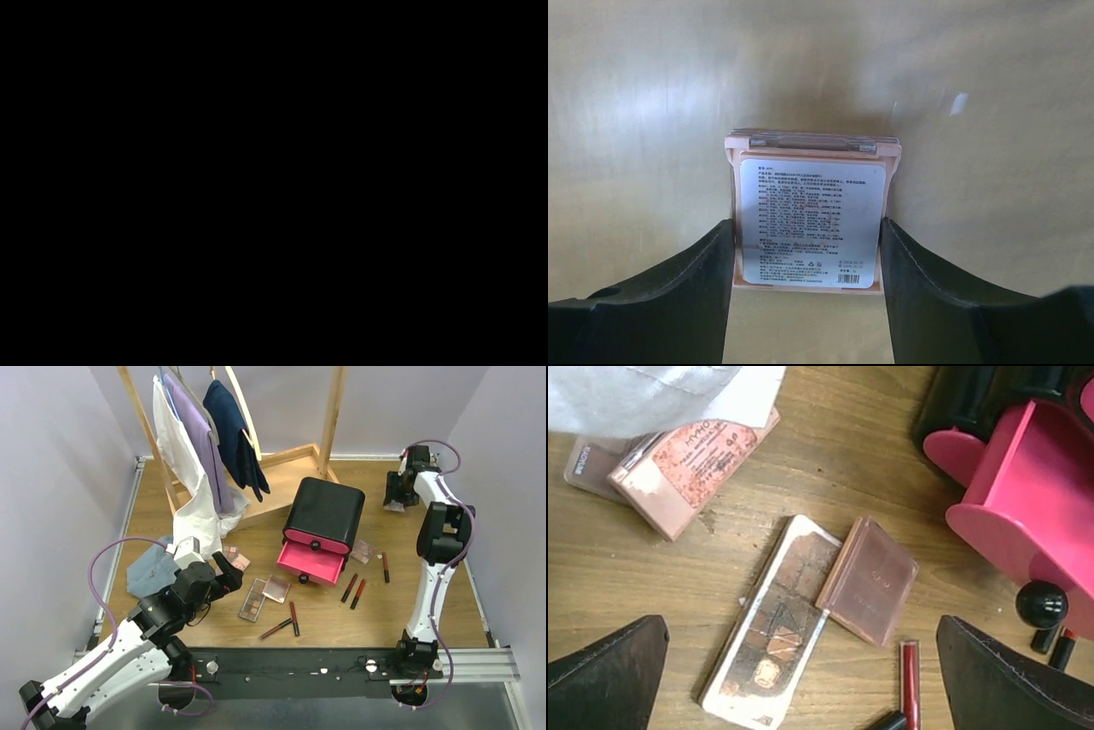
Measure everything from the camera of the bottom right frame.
end effector tip to the long eyeshadow palette @ (776, 637) distance: 5.9 in
distance, fingertips to the brown square case @ (867, 576): 6.9 in
